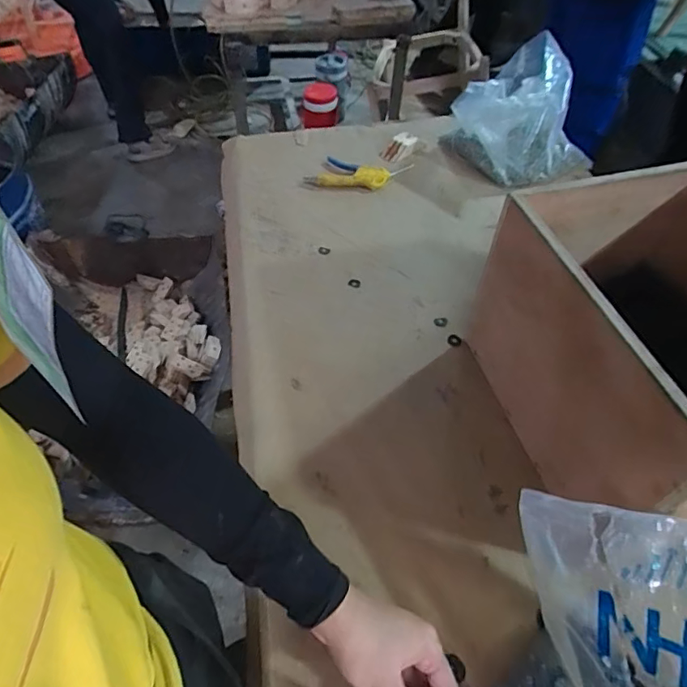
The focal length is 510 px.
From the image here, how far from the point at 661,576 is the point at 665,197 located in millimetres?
406

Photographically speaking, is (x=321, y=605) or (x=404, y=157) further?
(x=404, y=157)

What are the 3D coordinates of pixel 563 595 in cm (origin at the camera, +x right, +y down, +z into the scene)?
(18.2, 20.8, 42.4)

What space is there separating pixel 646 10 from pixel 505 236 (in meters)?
1.008

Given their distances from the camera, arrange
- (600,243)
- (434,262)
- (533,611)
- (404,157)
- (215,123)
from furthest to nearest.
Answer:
(215,123)
(404,157)
(434,262)
(600,243)
(533,611)

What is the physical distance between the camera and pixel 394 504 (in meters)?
0.559

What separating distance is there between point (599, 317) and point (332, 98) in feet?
6.914

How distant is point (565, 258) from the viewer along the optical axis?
1.546ft

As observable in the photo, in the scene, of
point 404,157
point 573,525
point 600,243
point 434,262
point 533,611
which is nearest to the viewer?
point 573,525

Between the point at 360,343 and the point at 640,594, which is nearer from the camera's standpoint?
the point at 640,594

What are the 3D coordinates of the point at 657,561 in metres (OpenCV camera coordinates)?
(0.240, 0.166, 0.393)

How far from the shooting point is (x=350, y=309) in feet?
2.423

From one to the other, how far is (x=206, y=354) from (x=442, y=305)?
95.7 centimetres

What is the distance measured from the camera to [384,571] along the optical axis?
51.0cm

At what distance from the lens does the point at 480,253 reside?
791 mm

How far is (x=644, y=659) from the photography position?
0.392 metres

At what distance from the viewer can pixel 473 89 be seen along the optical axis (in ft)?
3.007

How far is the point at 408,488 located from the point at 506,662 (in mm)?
183

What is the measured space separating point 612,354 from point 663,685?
24.7 centimetres

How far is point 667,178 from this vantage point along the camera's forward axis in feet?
1.822

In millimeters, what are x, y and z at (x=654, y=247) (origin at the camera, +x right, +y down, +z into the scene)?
(370, -114, 610)

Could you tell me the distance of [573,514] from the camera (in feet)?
1.358

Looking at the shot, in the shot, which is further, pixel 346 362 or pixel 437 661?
pixel 346 362
